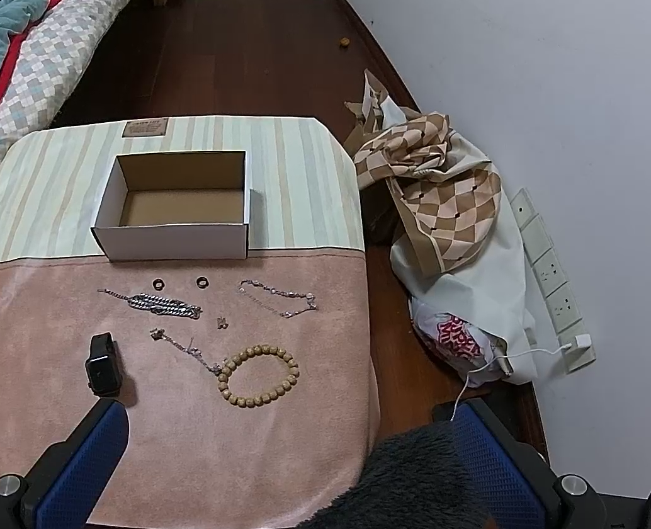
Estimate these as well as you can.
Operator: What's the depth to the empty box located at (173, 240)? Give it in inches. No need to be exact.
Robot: about 17 inches
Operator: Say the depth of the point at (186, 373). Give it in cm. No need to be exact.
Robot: about 39 centimeters
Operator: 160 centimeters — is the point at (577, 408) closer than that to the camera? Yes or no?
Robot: yes
